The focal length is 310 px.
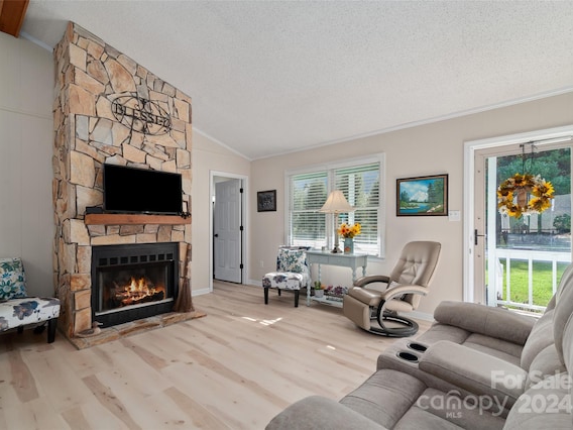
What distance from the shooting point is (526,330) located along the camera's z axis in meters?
1.94

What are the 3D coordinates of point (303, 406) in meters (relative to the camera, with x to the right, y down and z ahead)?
(0.05, 0.61, 0.99)

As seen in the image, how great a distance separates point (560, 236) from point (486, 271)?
87 cm

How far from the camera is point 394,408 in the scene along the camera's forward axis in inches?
50.6

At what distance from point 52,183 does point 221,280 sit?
365cm

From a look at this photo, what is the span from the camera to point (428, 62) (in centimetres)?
301

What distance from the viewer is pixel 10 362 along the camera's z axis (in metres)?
2.65

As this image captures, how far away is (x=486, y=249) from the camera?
4112 mm

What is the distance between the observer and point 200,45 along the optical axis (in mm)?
3252

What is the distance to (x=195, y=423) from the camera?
1.91m

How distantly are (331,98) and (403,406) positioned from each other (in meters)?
3.37

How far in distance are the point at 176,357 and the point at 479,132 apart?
405 cm

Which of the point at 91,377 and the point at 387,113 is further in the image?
the point at 387,113

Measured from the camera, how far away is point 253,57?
130 inches

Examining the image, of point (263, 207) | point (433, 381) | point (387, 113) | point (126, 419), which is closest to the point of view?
point (433, 381)

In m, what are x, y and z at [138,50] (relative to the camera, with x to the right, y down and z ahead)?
(-1.71, -1.90, 3.54)

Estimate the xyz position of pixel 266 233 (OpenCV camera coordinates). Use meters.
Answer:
(-0.39, 0.36, 5.97)

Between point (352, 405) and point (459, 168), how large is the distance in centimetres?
338

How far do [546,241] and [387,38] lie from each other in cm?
320

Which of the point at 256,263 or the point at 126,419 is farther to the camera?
the point at 256,263

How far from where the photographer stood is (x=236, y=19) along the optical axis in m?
2.84

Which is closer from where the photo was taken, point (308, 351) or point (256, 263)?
point (308, 351)

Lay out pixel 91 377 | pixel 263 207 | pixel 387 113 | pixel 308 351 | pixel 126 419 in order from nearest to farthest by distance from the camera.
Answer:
pixel 126 419 < pixel 91 377 < pixel 308 351 < pixel 387 113 < pixel 263 207
